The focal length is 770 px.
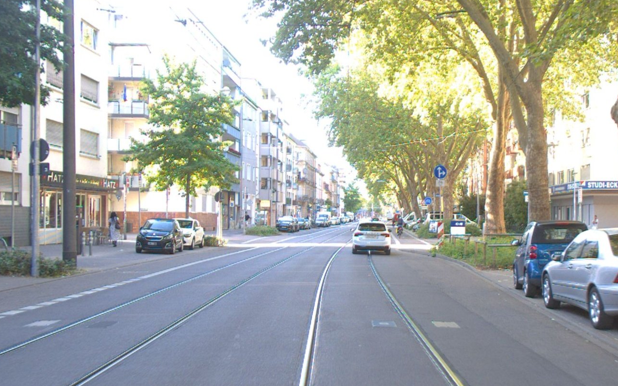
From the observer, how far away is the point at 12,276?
2082cm

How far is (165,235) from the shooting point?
112 ft

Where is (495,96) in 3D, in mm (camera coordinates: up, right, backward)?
(5409, 10975, -44941)

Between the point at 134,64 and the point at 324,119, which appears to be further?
the point at 324,119

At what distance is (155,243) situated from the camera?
33763 mm

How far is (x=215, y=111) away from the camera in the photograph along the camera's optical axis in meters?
46.6

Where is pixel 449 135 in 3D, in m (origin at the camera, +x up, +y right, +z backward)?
(4.99, 12.75, -69.79)

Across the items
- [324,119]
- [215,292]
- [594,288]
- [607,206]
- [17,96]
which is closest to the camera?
[594,288]

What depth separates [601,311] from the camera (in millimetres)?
11003

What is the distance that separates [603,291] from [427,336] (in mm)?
2781

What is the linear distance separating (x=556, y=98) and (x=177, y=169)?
23.4 meters

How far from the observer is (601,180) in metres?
55.9

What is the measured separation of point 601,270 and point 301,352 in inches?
192

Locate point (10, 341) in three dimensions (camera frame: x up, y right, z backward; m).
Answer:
(-1.81, -3.78, -10.14)

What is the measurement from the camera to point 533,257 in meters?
15.8

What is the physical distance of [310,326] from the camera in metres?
11.3

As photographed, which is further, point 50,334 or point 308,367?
point 50,334

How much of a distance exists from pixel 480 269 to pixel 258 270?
709 centimetres

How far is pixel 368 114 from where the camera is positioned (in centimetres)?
6321

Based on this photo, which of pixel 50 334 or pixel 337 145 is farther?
pixel 337 145

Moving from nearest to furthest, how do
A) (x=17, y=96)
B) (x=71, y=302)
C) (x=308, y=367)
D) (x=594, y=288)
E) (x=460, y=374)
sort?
(x=460, y=374) → (x=308, y=367) → (x=594, y=288) → (x=71, y=302) → (x=17, y=96)

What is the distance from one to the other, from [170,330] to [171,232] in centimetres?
2386

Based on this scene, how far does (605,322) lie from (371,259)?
18.9 metres
